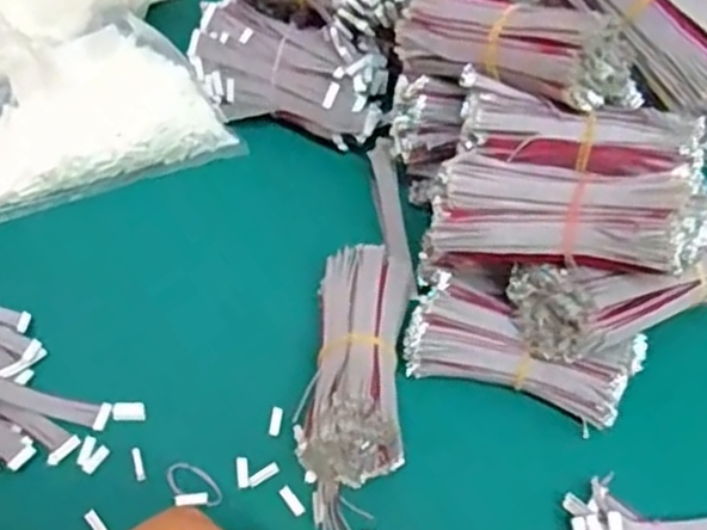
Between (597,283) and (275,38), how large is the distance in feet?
0.77

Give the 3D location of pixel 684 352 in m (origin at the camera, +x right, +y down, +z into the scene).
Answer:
(0.183, 0.050, 0.483)

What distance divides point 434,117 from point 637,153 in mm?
98

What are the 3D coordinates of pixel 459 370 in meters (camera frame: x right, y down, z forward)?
(0.046, 0.048, 0.375)

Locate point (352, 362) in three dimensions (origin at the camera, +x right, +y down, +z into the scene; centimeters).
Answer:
(-0.1, 4.1, 35.0)

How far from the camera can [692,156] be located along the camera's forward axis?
35.7cm

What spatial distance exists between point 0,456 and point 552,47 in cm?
29.1

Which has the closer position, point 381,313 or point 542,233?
point 542,233

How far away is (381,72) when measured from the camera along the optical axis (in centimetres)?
47.8

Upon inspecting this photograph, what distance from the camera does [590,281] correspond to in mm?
341

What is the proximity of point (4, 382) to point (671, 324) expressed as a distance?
35.8 cm

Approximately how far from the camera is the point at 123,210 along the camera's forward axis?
88.3 cm

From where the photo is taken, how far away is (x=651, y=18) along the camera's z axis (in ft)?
1.19

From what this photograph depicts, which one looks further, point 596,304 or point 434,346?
point 434,346

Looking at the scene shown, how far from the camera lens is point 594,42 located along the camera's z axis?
1.172 feet

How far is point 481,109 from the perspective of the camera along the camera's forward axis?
1.235ft

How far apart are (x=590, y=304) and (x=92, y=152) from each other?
26.9 cm

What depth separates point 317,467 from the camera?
0.35m

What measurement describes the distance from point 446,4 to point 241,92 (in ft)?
0.43

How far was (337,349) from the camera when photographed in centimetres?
35.8
